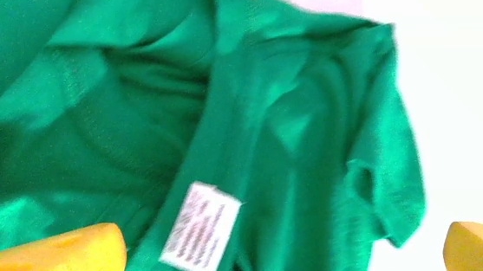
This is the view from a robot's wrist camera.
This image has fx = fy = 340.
1. To find the green cloth seen at (154, 75) in a copy of this photo flipped top-to-bottom, should you look on the left or right?
A: left
B: right
A: left
2. If you covered the right half of this photo with your hand, would most of the green cloth seen at (154, 75) still be visible?
A: yes
B: no
A: yes
